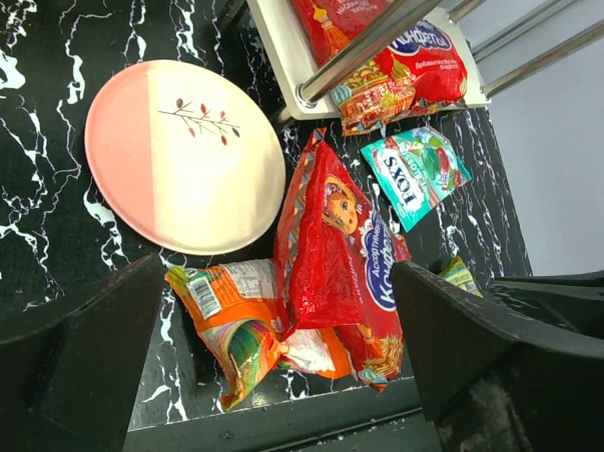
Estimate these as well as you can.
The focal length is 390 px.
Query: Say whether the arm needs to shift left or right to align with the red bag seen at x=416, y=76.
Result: Easy: right.
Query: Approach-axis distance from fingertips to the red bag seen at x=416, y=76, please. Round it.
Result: About 32cm along the axis.
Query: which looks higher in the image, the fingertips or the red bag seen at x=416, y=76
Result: The red bag seen at x=416, y=76 is higher in the image.
